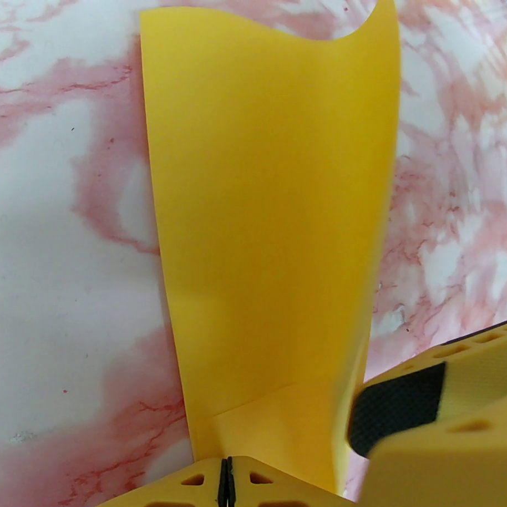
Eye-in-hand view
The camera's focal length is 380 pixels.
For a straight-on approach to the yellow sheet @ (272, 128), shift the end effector 2.0 cm right and 7.7 cm up.
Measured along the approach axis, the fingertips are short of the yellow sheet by 3.9 cm.
